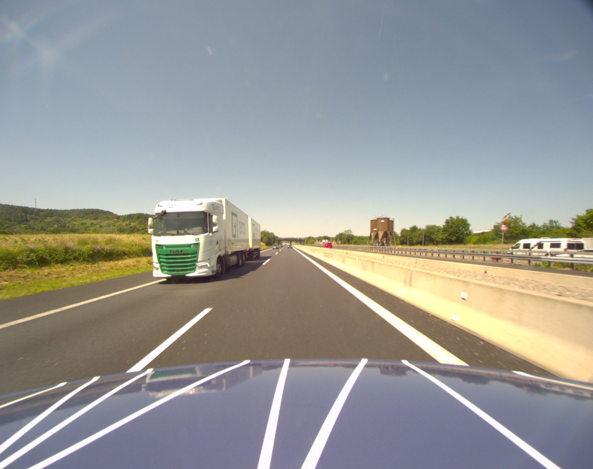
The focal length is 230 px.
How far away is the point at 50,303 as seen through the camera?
6.80 metres

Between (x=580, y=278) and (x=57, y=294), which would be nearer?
(x=57, y=294)

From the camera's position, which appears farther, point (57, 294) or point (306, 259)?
point (306, 259)

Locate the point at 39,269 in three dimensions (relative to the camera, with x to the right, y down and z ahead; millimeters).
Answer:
(-14078, 1902, 11829)

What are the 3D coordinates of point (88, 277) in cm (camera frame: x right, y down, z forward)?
(-1224, 252, 1278)

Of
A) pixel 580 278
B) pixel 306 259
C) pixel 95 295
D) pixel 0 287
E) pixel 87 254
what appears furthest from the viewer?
pixel 306 259

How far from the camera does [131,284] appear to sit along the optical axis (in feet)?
32.4

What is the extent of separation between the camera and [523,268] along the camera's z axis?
1680 centimetres

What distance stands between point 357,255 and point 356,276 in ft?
28.8

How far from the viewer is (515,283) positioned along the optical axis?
5.74 m

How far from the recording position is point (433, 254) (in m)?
30.6

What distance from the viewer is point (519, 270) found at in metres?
15.6

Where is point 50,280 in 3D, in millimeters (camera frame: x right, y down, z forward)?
(-13034, 2397, 11444)

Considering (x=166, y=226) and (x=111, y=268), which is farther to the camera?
(x=111, y=268)

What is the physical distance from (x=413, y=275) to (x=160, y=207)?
10080mm

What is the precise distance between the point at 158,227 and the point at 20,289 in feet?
22.7

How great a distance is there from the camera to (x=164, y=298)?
708cm

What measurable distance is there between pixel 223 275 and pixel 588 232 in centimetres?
8550

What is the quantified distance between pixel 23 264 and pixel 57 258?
1.71 m

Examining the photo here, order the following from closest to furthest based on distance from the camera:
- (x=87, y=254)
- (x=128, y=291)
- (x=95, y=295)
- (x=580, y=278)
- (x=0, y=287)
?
(x=95, y=295) < (x=128, y=291) < (x=0, y=287) < (x=580, y=278) < (x=87, y=254)

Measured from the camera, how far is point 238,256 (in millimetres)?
15037

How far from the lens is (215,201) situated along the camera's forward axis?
11930mm

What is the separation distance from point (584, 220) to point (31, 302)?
95.5 m
